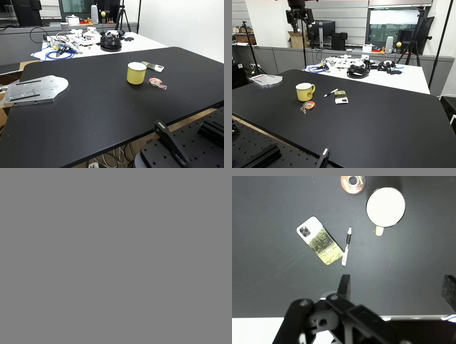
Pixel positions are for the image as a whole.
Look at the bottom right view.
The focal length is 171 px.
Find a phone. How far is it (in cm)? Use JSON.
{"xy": [320, 240], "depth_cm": 52.9}
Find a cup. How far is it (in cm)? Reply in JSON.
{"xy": [386, 207], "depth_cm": 41.2}
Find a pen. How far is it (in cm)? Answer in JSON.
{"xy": [348, 239], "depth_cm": 53.1}
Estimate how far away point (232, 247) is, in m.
0.553
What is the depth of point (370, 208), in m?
0.412
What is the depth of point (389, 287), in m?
0.615
